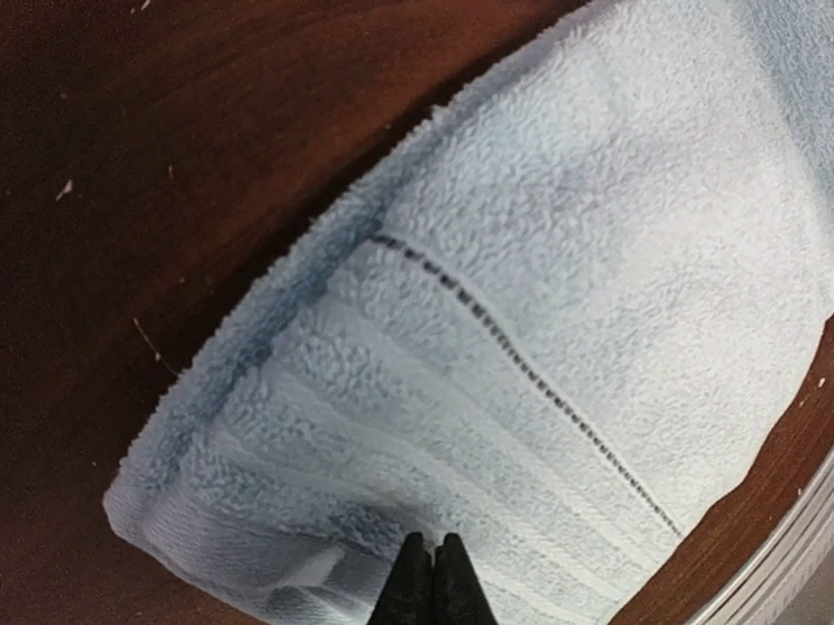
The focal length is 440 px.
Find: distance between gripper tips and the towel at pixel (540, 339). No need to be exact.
56 millimetres.

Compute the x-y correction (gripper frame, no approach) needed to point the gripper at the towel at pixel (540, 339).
24 millimetres to the right / 44 millimetres up.

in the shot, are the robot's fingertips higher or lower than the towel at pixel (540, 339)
Lower.

